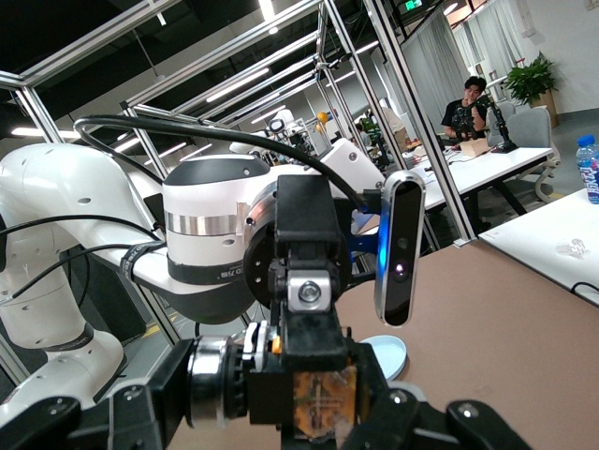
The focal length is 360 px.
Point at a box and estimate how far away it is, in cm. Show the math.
Pixel: (474, 147)
Edge pixels: (461, 150), (487, 145)
Apparent size = sqrt((487 - 461)**2 + (150 - 145)**2) = 26 px
Real size ~ 19.0 cm
Depth = focal length * real size / apparent size = 360 * 19.0 / 26 = 263.1 cm
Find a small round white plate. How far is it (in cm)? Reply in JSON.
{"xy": [389, 349], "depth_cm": 90.5}
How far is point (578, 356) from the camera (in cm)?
65.0
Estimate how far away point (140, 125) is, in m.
0.21
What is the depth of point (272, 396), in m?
0.13
